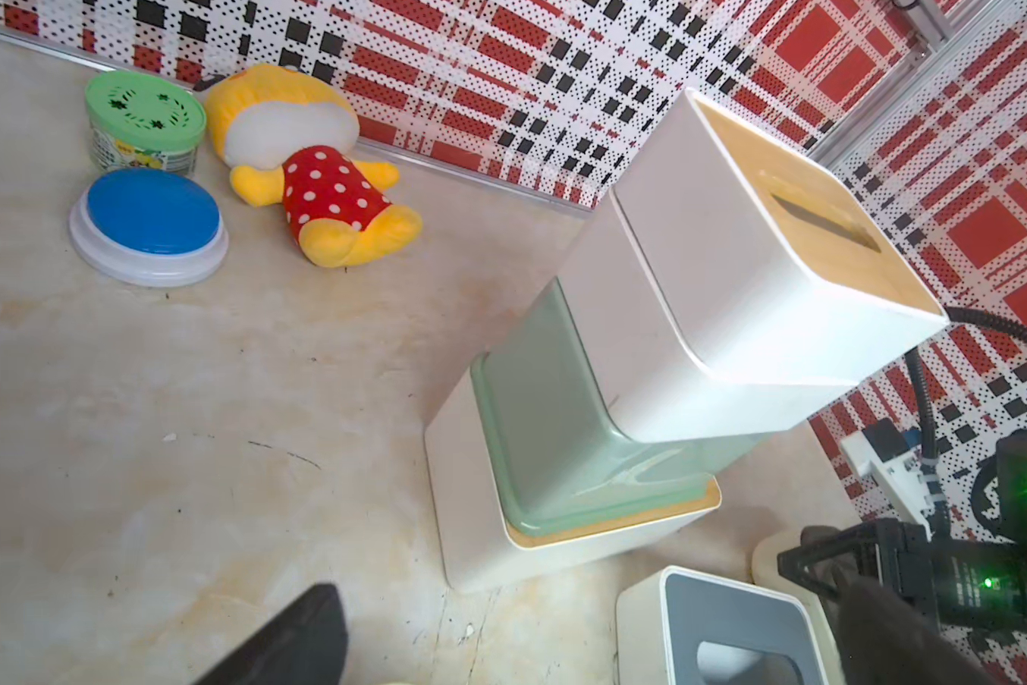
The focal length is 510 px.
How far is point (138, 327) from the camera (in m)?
0.340
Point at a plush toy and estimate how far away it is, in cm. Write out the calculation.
Pixel: (282, 123)
Endpoints: (255, 206), (359, 129)
Span in the image = √((359 − 255)² + (206 − 129)²) = 129 px
True span ≈ 11.3 cm
Depth = focal length × true span / span in the image = 510 × 11.3 / 129 = 44.7 cm
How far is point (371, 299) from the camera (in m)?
0.461
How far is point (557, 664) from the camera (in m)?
0.376
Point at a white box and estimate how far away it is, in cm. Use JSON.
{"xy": [798, 300], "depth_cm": 20.2}
